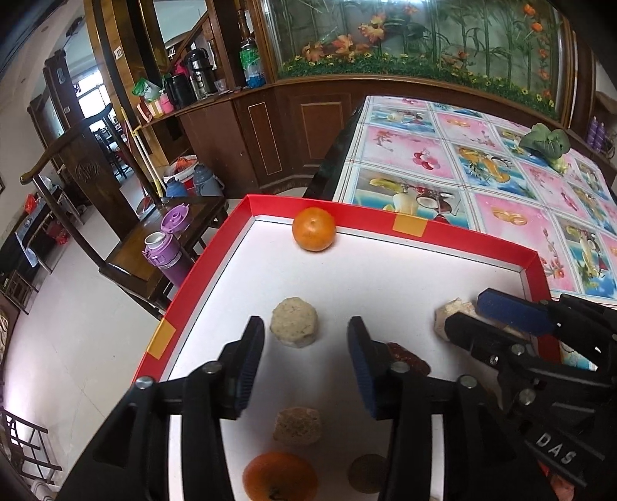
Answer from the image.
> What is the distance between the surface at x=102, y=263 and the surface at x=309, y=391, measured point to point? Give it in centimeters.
About 90.7 cm.
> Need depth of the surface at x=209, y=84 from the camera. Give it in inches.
45.0 in or so.
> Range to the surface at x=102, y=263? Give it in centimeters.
63.1 cm, roughly.
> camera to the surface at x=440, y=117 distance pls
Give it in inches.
14.4 in from the camera.
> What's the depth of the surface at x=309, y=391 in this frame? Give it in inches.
Looks like 4.6 in.
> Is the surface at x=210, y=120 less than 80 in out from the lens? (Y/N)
Y
